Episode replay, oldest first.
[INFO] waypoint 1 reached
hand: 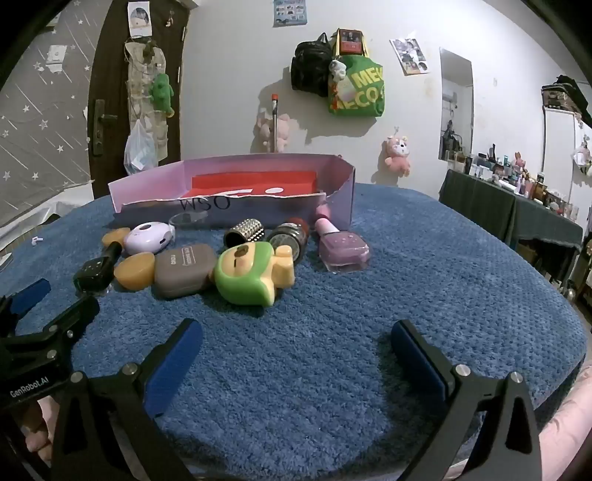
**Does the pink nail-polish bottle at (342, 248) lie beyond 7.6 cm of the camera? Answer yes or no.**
yes

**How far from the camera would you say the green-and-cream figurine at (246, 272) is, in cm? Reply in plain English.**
From where the picture was taken, the green-and-cream figurine at (246, 272) is about 12 cm away.

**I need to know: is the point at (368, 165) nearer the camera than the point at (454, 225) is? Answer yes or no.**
no

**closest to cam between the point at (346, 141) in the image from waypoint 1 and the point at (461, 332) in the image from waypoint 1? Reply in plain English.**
The nearer to the camera, of the point at (346, 141) in the image from waypoint 1 and the point at (461, 332) in the image from waypoint 1, is the point at (461, 332) in the image from waypoint 1.

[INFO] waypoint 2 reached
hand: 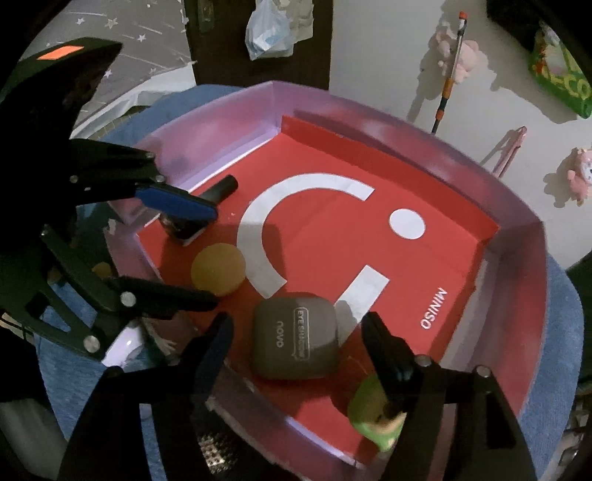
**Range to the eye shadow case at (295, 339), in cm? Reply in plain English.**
From the lens, the eye shadow case at (295, 339) is about 12 cm away.

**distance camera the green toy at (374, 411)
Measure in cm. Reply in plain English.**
Looking through the camera, the green toy at (374, 411) is about 8 cm away.

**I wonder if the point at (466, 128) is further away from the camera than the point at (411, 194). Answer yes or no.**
yes

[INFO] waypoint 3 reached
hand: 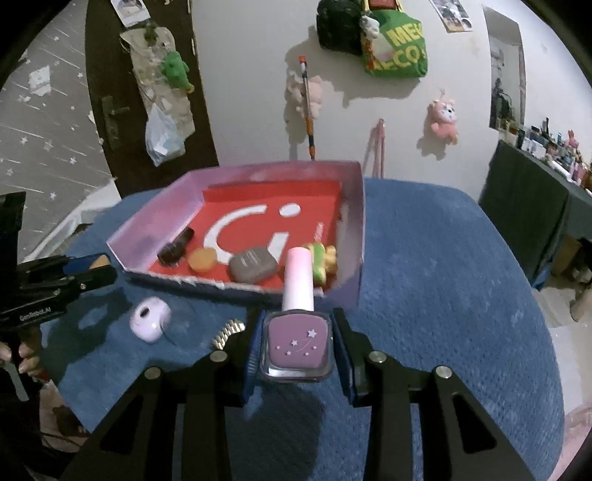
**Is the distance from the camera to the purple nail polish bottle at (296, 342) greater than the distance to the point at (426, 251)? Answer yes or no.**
no

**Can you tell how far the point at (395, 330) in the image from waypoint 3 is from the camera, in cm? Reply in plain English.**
The point at (395, 330) in the image from waypoint 3 is at a depth of 18 cm.

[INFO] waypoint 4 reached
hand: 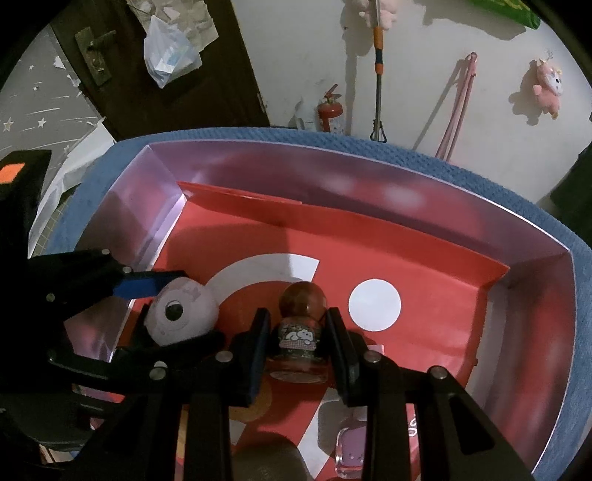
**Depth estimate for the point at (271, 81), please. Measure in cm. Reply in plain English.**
Along the camera's viewing axis, the point at (271, 81) is 98 cm out.

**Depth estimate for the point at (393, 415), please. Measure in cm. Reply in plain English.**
From the lens, the point at (393, 415) is about 5 cm away.

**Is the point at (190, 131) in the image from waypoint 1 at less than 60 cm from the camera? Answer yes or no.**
no

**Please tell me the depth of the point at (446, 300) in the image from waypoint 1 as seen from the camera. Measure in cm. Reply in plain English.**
In camera coordinates, the point at (446, 300) in the image from waypoint 1 has a depth of 13 cm.

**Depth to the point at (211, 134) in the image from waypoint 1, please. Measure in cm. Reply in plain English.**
The point at (211, 134) in the image from waypoint 1 is at a depth of 125 cm.

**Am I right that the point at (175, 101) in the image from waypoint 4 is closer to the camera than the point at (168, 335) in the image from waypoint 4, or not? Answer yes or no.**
no

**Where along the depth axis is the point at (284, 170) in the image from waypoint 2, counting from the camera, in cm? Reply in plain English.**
In camera coordinates, the point at (284, 170) in the image from waypoint 2 has a depth of 21 cm.

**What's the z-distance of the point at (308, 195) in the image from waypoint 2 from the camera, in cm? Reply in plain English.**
The z-distance from the camera to the point at (308, 195) in the image from waypoint 2 is 20 cm.

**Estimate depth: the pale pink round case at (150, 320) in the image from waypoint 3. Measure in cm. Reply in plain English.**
From the lens, the pale pink round case at (150, 320) in the image from waypoint 3 is about 19 cm away.

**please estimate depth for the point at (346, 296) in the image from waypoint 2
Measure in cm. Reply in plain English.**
Looking through the camera, the point at (346, 296) in the image from waypoint 2 is about 15 cm away.

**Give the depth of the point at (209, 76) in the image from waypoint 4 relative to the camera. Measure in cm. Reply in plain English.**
Judging by eye, the point at (209, 76) in the image from waypoint 4 is 72 cm from the camera.

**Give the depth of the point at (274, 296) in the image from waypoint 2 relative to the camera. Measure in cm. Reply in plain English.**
The distance between the camera and the point at (274, 296) in the image from waypoint 2 comes out to 15 cm.

